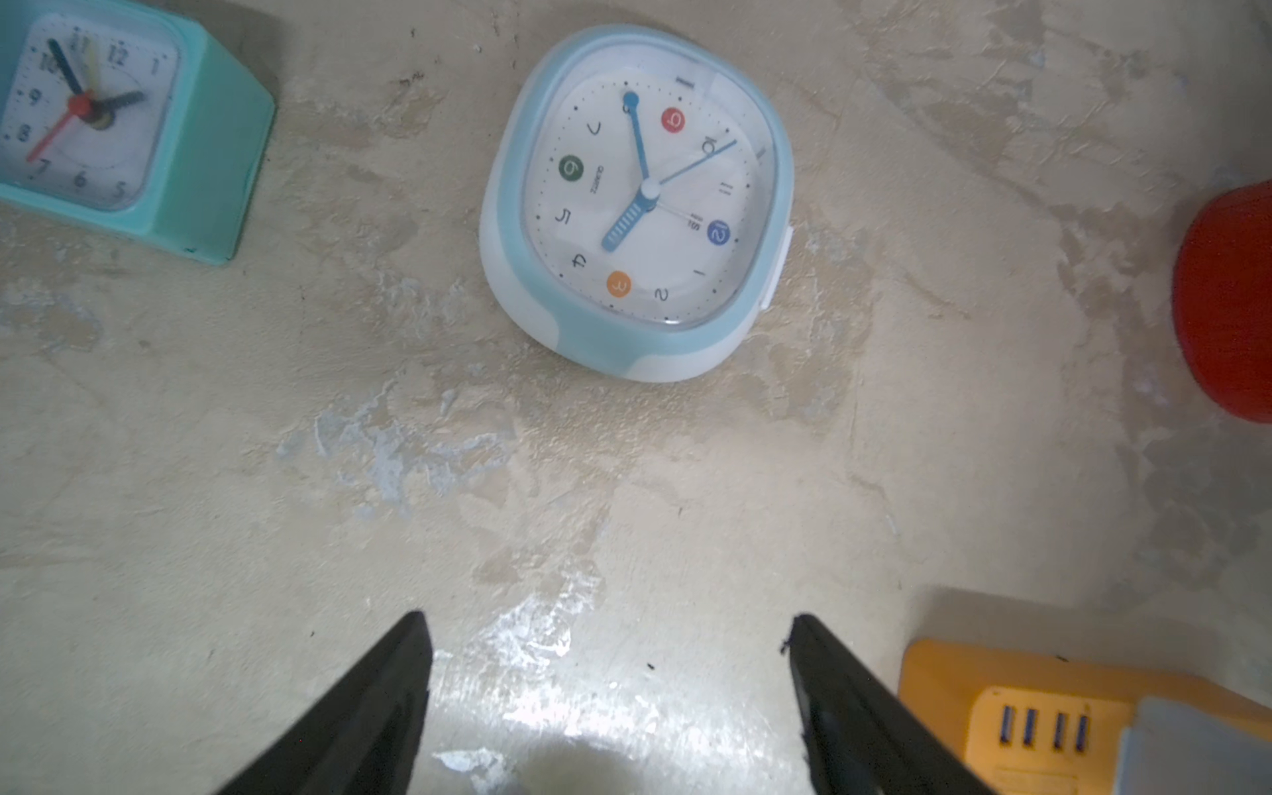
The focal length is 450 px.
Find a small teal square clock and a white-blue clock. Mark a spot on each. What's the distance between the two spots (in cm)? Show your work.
Small teal square clock: pixel (134, 117), depth ≈ 12.4 cm
White-blue clock: pixel (642, 183), depth ≈ 13.9 cm
Difference in the image plane ≈ 14.3 cm
Depth difference = 13.9 - 12.4 = 1.5 cm
Distance = √(difference in the image plane² + depth difference²) = √(14.3² + 1.5²) = 14.4 cm
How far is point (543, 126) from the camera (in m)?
0.137
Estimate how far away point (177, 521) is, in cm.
14.9
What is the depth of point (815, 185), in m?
0.184
